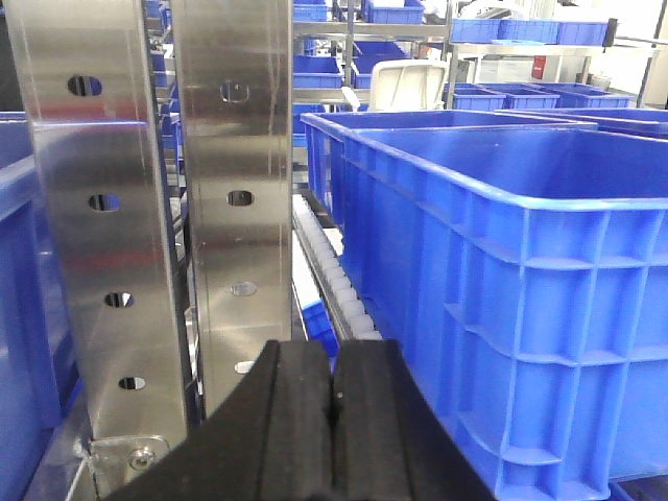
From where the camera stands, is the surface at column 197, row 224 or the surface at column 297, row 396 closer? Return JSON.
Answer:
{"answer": "surface at column 297, row 396"}
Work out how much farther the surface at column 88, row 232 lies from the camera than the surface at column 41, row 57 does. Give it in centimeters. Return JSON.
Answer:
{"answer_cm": 3.0}
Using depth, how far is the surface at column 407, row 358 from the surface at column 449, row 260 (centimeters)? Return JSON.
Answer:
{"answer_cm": 12.5}
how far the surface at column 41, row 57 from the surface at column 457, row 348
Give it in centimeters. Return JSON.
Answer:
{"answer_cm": 25.0}
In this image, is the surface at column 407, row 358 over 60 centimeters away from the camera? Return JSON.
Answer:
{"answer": false}
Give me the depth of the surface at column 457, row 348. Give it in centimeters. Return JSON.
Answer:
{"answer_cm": 30.1}
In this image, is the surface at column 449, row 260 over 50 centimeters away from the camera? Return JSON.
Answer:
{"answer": false}
